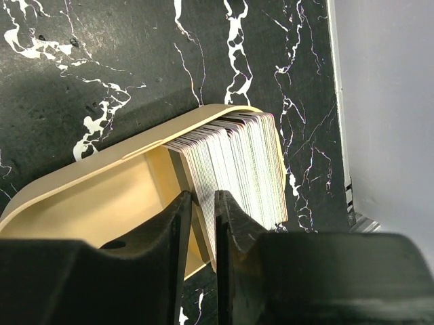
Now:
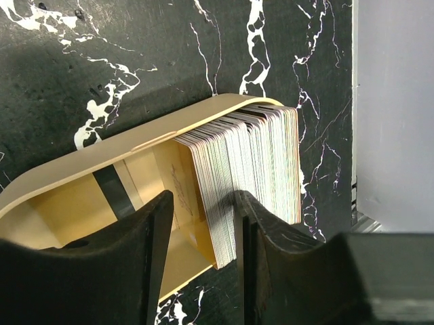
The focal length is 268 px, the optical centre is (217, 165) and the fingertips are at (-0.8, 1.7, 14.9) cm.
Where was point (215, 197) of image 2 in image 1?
[202, 197]
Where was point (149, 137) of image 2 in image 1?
[140, 146]
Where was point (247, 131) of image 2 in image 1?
[228, 136]
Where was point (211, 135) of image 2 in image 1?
[195, 141]
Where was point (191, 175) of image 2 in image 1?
[182, 177]
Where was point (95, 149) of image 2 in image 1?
[93, 159]
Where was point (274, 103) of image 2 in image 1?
[253, 110]
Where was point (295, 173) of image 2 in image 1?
[278, 174]
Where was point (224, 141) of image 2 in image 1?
[206, 146]
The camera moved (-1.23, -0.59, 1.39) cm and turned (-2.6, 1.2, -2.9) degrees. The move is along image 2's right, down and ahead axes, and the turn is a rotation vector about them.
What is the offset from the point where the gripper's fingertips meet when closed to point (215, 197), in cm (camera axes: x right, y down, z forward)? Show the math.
Match in image 1: (202, 197)
Lens distortion: small
With the camera's turn undone = (202, 197) rotated by (2.6, -1.2, 2.9) degrees = (195, 184)
Parallax in x = 195 − 215 = -20 px
Pixels from centre = 195 − 217 = -22 px
Depth = (focal length × move right − pixels from centre × move ahead) / parallax = (268 × (-1.23) − (-22) × 1.39) / (-20) = (-329.64 − (-30.58)) / (-20) = -299.06 / (-20) = 15.0 cm
Right of the camera = (x − centre x) × depth / focal length = (215 − 217) × 15.0 / 268 = -0.1 cm
Down from the camera = (y − centre y) × depth / focal length = (197 − 165) × 15.0 / 268 = 1.8 cm
Offset = (right, down, depth) − fingertips = (-0.1, 1.8, 15.0) − (-0.8, 1.7, 14.9) = (0.7, 0.1, 0.1) cm
Between the fingers? yes
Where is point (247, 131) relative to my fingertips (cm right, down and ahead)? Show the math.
Match in image 1: (228, 136)
Lens distortion: small
With the camera's turn undone = (228, 136) rotated by (2.6, -1.2, 2.9) degrees = (224, 124)
Parallax in x = 224 − 247 = -23 px
Pixels from centre = 224 − 217 = 7 px
Depth = (focal length × move right − pixels from centre × move ahead) / parallax = (268 × (-1.23) − 7 × 1.39) / (-23) = (-329.64 − 9.73) / (-23) = -339.37 / (-23) = 14.8 cm
Right of the camera = (x − centre x) × depth / focal length = (247 − 217) × 14.8 / 268 = 1.7 cm
Down from the camera = (y − centre y) × depth / focal length = (131 − 165) × 14.8 / 268 = -1.9 cm
Offset = (right, down, depth) − fingertips = (1.7, -1.9, 14.8) − (-0.8, 1.7, 14.9) = (2.5, -3.6, -0.1) cm
Between the fingers? no
